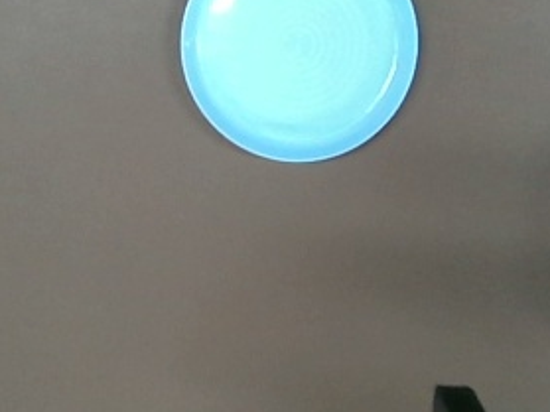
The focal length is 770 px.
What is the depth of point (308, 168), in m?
0.63
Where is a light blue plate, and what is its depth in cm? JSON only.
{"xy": [298, 22], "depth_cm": 60.9}
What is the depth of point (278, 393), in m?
0.66
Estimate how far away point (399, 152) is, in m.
0.63
